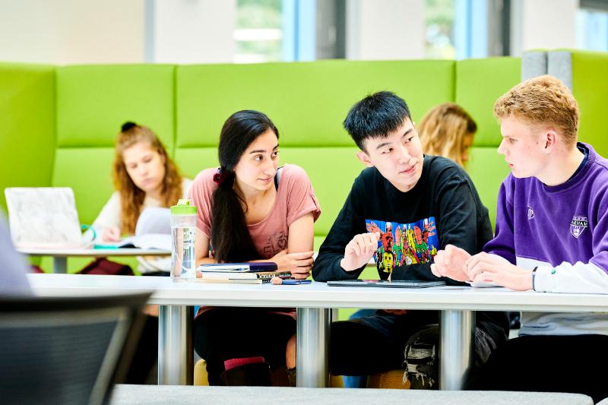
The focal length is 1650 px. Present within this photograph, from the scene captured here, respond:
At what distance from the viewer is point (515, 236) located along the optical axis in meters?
4.01

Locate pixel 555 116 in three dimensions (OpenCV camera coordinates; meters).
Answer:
(0.57, -0.20, 3.76)

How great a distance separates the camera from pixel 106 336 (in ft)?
6.05

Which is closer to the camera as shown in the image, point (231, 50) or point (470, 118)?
point (470, 118)

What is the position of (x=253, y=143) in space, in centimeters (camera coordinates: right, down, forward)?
(-14, -16, 453)

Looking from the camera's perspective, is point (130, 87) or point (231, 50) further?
point (231, 50)

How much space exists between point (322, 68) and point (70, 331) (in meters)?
6.64

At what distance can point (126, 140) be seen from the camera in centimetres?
765

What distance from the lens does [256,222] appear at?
4672 mm

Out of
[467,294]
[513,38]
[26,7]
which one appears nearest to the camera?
[467,294]

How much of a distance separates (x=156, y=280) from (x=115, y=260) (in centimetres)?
465

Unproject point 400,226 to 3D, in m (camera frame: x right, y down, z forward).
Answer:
(0.25, 0.06, 4.25)

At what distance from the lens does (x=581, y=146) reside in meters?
3.91

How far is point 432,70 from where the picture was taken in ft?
26.8

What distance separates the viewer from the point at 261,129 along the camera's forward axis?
14.9 feet

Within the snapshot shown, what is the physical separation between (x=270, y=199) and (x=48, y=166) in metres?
4.24

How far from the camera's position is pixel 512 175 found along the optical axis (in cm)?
409

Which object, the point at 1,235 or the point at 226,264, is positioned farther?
the point at 226,264

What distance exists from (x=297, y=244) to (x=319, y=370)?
1135mm

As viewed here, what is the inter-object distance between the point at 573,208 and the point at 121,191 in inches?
164

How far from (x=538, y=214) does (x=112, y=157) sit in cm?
490

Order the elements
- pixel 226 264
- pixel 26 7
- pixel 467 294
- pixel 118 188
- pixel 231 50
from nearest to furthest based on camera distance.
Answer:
pixel 467 294 < pixel 226 264 < pixel 118 188 < pixel 26 7 < pixel 231 50

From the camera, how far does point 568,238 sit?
3.72m
